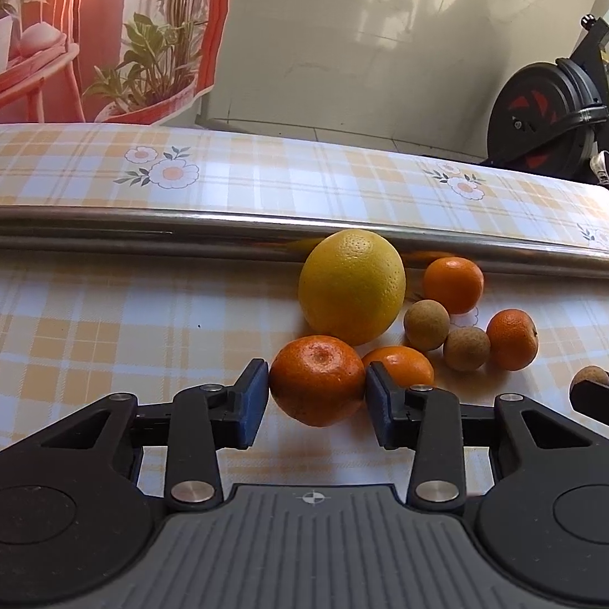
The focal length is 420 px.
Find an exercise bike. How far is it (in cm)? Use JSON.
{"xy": [554, 113], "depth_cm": 99.4}
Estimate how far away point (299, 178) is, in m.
0.328
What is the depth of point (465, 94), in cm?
134.4
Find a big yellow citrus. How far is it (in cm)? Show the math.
Pixel: (352, 288)
Edges: (302, 267), (402, 303)
Size in pixels = √((402 − 302)² + (303 − 267)²) = 106 px
Physical size ≈ 5.4 cm
Depth = focal length × physical size ÷ size in pixels = 420 × 5.4 ÷ 106 = 21.4 cm
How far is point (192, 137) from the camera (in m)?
0.344
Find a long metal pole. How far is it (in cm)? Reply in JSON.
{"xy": [155, 228], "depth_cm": 22.3}
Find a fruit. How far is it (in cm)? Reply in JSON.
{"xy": [592, 375], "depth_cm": 18.6}
